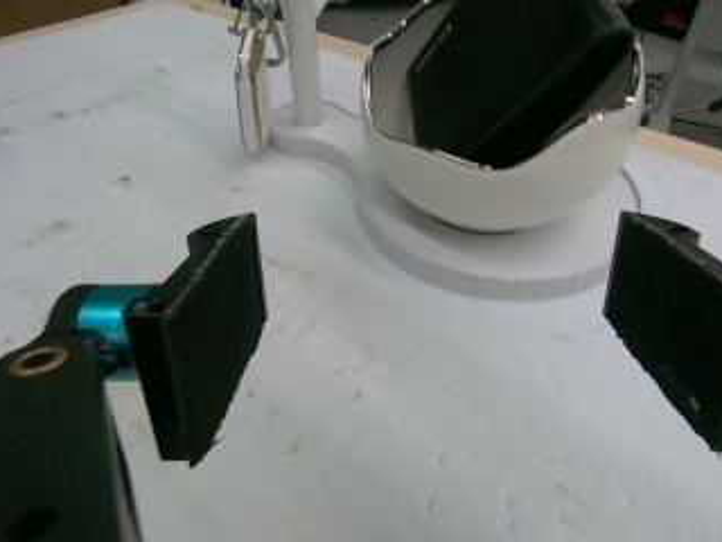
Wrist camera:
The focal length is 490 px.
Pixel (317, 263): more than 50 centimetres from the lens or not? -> No.
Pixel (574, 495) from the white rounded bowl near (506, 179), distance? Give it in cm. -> 12.3 centimetres or so.
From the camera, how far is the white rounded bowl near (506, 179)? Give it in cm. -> 19.9 centimetres, roughly.
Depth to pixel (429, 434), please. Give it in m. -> I'd say 0.189 metres.
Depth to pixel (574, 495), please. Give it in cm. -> About 16.9 centimetres.
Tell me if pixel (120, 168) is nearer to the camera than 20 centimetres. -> No.
